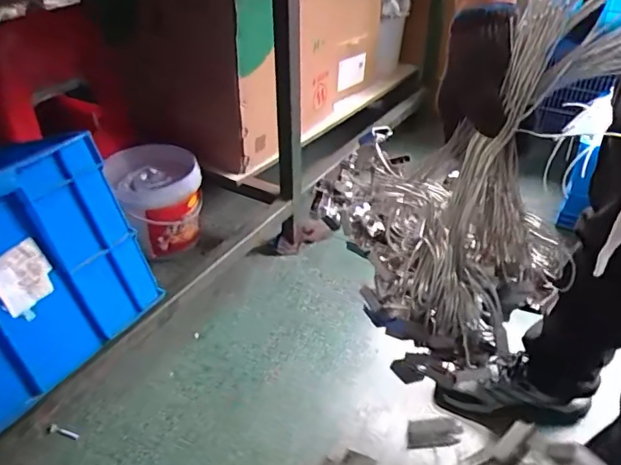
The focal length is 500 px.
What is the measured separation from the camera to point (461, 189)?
0.48m

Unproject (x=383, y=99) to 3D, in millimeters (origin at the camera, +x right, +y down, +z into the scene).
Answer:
(263, -476, 1801)

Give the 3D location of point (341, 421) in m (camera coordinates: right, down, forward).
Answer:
(0.056, 0.345, 0.921)

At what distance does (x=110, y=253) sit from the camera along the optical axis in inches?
33.07

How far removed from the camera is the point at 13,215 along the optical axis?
0.71 m

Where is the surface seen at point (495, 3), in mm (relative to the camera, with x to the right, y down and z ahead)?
(166, -206, 451)

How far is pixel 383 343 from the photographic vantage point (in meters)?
1.05

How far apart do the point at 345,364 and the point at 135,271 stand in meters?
0.45

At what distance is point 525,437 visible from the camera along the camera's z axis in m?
0.36

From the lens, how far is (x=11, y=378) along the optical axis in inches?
28.92

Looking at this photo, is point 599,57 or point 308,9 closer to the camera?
point 599,57

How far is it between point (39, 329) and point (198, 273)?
0.31 metres

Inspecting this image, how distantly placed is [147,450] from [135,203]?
1.771 ft

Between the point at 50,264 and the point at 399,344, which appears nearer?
the point at 50,264

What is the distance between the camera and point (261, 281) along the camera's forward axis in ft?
3.97

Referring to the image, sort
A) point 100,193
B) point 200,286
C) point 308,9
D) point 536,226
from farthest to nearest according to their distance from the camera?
point 308,9
point 200,286
point 100,193
point 536,226

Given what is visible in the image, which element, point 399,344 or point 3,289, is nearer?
point 3,289

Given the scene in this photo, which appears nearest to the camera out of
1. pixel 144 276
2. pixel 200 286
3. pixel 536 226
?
pixel 536 226

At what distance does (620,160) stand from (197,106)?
1.03 m

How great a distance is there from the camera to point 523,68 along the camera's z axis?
1.464 ft

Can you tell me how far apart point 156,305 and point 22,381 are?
0.24 metres

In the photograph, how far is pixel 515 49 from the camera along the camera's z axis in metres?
0.45

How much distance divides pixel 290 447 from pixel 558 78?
72.0 cm
